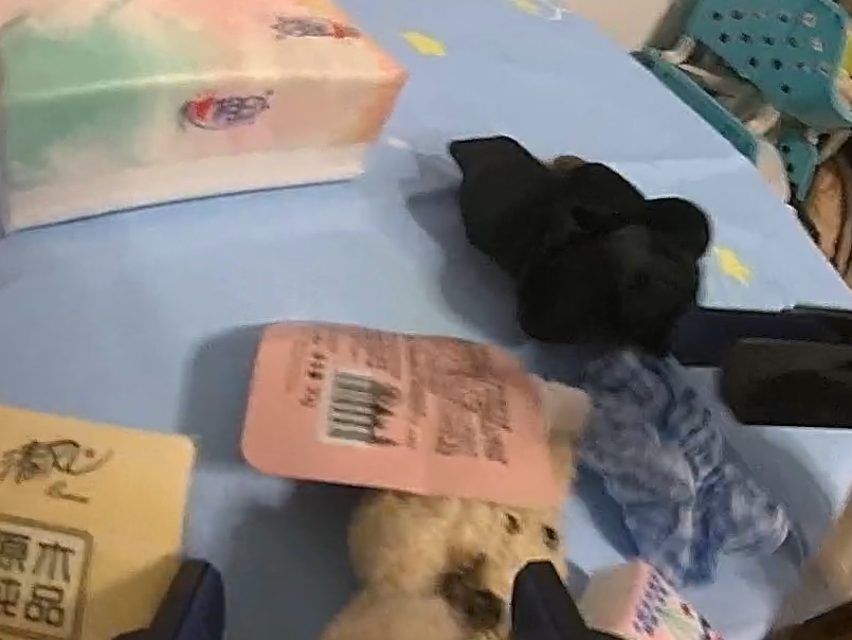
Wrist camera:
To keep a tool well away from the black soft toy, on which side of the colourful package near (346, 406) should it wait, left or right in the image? left
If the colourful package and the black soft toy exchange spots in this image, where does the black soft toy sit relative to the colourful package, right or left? left
